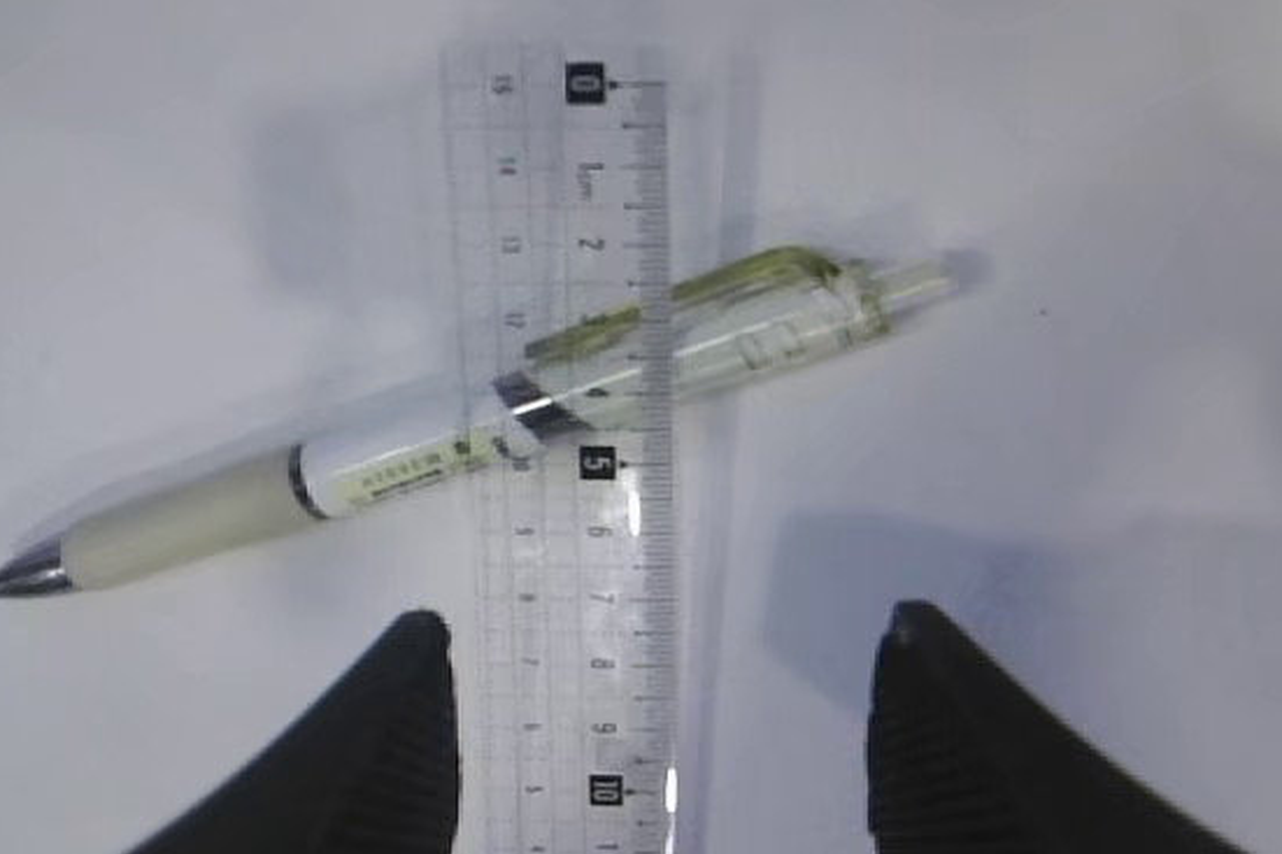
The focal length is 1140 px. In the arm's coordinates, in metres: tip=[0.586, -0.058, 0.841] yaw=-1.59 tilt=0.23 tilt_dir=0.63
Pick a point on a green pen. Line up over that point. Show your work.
Green pen: pixel (473, 433)
Spot straight below the gripper: (695, 495)
Error right in the picture ≈ -0.030 m
Error up in the picture ≈ 0.010 m
Picture right, in the arm's axes = (cos(yaw), sin(yaw)) = (cos(-1.59), sin(-1.59)) = (-0.019, -1.000)
Picture up, in the arm's axes = (-sin(yaw), cos(yaw)) = (1.000, -0.019)
Move = error right × picture right + error up × picture up = -0.030 × (-0.019, -1.000) + 0.010 × (1.000, -0.019) = (0.011, 0.030) m
Target = tip + move = (0.586, -0.058) + (0.011, 0.030) = (0.597, -0.028) m
Distance to move = √(0.011² + 0.030²) = 0.032 m
Lined up before the move (within 0.02 m)? 0.032 ≥ 0.02, so no
